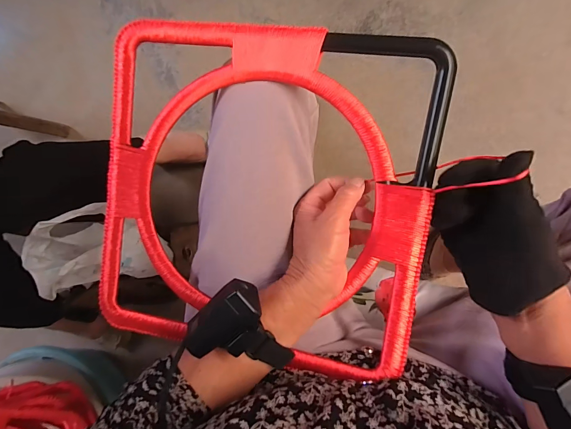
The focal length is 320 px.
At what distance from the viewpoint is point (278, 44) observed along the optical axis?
0.990ft

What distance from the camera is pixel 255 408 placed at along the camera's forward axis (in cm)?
24.6

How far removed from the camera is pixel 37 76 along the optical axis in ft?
3.32

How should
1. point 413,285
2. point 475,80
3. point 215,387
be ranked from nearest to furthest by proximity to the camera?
1. point 215,387
2. point 413,285
3. point 475,80

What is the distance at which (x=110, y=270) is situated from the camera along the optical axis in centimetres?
36.3

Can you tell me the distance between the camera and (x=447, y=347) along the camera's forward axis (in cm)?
38.4

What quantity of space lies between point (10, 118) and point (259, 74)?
0.80 m

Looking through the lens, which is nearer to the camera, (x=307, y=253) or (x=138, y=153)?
(x=307, y=253)

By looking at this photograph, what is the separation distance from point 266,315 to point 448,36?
0.83 metres

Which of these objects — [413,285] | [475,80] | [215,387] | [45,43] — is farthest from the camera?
[45,43]

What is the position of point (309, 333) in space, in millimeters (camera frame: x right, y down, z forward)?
(24, 129, 349)

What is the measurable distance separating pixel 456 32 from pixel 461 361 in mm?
769

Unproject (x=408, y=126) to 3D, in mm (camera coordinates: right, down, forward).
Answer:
(314, -228, 851)

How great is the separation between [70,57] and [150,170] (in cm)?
93.5

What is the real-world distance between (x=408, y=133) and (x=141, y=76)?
76.6 cm

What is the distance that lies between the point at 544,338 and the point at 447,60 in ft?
0.81

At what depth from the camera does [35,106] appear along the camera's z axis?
40.10 inches

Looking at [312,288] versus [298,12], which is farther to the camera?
[298,12]

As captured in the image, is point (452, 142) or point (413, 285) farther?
point (452, 142)

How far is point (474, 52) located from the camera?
0.81 meters

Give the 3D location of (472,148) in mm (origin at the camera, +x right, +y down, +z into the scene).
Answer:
(446, -158, 804)

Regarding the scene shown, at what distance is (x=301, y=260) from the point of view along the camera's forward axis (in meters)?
0.30

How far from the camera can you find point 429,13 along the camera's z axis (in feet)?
2.65
